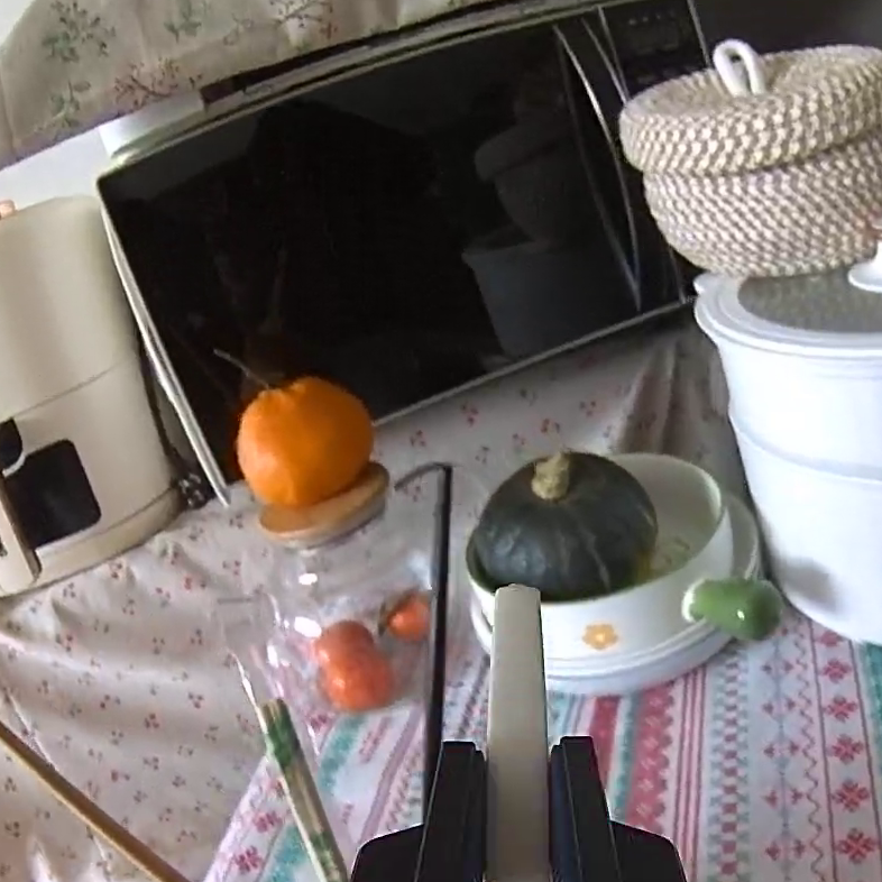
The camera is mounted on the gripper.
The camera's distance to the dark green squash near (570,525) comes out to 17.3in.
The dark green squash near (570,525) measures 3.8in across.
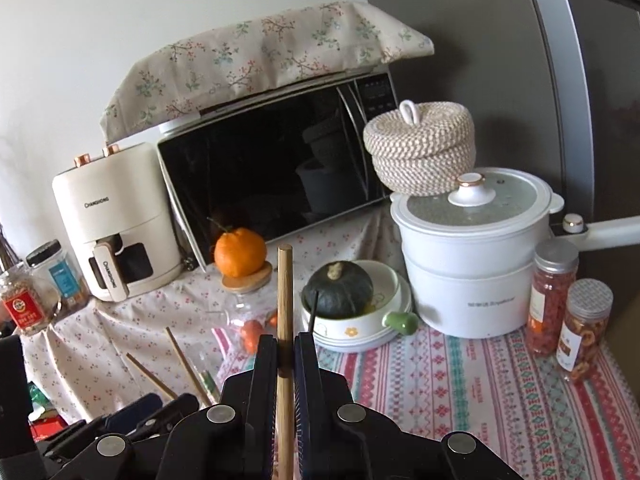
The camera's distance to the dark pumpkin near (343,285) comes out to 19.6in.
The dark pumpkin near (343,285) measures 4.1in across.
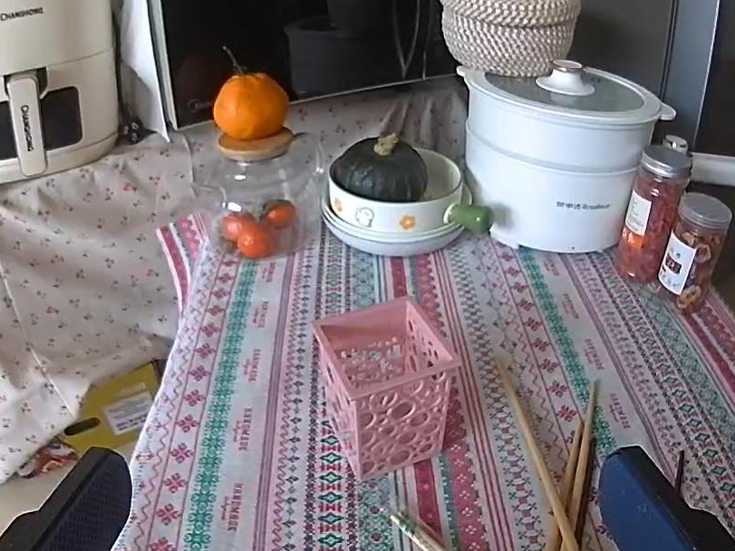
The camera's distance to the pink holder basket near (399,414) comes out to 14.4in.
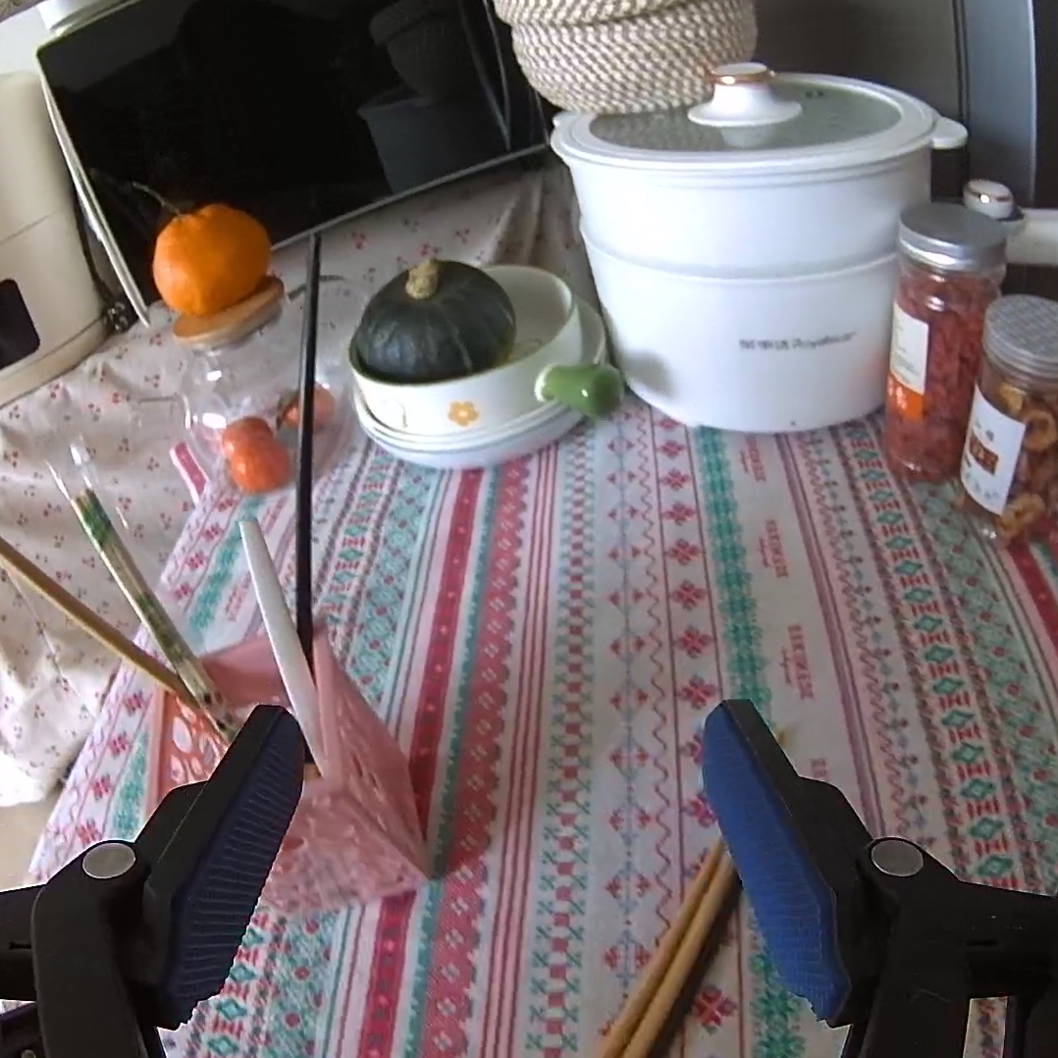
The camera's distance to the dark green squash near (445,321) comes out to 16.8in.
